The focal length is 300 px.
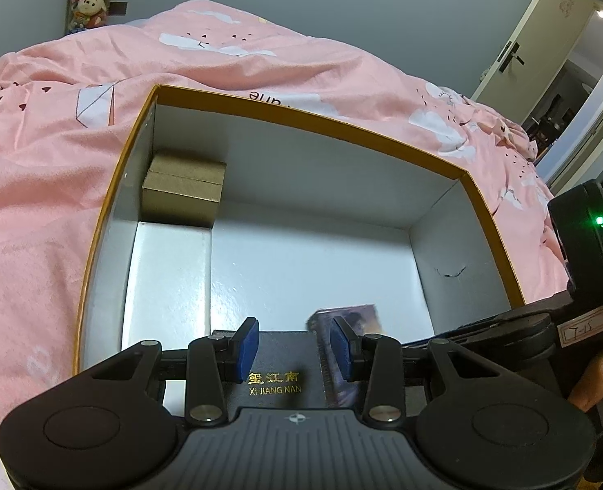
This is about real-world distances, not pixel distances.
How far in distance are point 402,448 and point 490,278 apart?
0.247 metres

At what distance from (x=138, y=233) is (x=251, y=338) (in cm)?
13.4

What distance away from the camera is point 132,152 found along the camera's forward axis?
0.146m

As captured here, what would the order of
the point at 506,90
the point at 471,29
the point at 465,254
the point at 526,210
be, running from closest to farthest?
1. the point at 465,254
2. the point at 526,210
3. the point at 471,29
4. the point at 506,90

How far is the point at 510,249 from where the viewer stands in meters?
0.326

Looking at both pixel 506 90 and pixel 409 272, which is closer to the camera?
pixel 409 272

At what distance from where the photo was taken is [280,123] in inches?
8.53

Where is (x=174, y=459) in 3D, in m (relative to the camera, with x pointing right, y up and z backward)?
(-0.024, -0.041, -0.044)

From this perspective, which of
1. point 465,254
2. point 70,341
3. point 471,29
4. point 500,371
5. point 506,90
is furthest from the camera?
point 506,90

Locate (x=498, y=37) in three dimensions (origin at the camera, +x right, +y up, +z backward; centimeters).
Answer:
(132.7, 139.6, -135.7)

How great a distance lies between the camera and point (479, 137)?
2.517 ft

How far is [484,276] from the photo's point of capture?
248 mm

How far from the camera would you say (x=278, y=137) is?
0.227 m

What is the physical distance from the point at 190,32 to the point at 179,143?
0.545 metres

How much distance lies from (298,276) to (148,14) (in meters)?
1.941

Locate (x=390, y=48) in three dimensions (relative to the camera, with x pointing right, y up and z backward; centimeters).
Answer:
(55.9, 123.1, -156.7)

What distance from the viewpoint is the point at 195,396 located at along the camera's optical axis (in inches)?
2.60

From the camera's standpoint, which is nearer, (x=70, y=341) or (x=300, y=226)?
(x=70, y=341)

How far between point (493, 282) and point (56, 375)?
0.329 meters

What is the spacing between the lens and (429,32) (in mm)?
1451

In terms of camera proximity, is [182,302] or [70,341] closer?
[70,341]

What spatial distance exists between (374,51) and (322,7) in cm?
43.0

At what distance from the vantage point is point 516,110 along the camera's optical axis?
1729 mm
